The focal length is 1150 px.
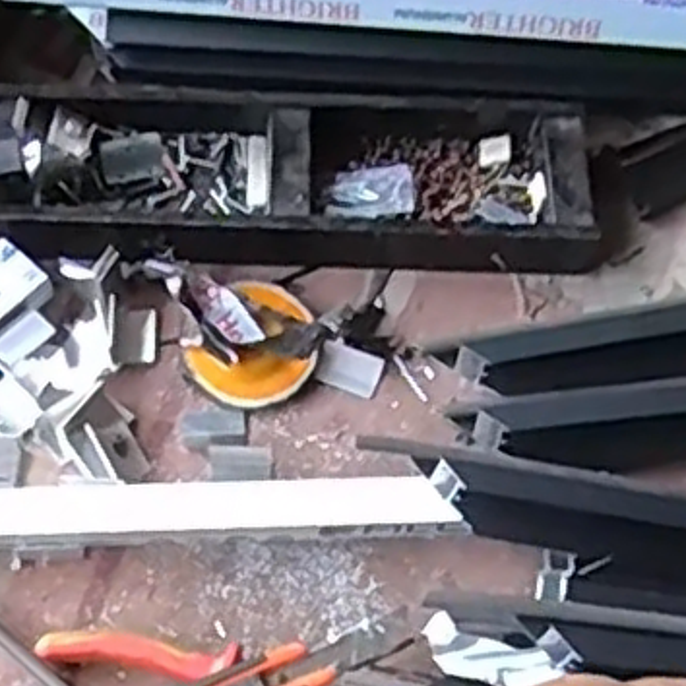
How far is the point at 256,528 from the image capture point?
0.626 m

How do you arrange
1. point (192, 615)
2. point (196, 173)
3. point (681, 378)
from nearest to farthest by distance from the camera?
point (192, 615), point (681, 378), point (196, 173)

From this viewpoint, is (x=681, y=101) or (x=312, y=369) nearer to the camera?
(x=312, y=369)

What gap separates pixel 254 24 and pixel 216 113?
0.060 m

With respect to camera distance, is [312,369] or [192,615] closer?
[192,615]

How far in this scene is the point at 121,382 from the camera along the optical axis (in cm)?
66.6

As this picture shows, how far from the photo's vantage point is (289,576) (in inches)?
24.56

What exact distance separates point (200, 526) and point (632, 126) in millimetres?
392

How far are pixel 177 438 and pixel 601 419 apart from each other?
0.796 ft

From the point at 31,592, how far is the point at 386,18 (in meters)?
0.398

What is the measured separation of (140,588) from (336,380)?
0.165m

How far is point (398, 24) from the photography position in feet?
2.351

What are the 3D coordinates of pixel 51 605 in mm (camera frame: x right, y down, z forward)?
(-156, 140, 607)

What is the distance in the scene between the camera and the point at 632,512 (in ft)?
1.989

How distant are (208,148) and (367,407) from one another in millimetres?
204

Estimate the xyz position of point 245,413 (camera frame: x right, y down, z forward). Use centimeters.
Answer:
(-5.7, 4.1, 66.6)

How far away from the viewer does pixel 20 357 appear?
0.662 metres

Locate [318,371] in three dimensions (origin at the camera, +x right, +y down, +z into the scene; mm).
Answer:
(-14, 17, 677)

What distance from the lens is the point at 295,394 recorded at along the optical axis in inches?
26.62

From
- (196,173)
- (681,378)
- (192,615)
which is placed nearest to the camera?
(192,615)

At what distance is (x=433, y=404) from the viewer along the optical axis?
2.216 ft

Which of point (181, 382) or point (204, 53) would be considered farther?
point (204, 53)

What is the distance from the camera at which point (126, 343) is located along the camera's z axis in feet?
2.207
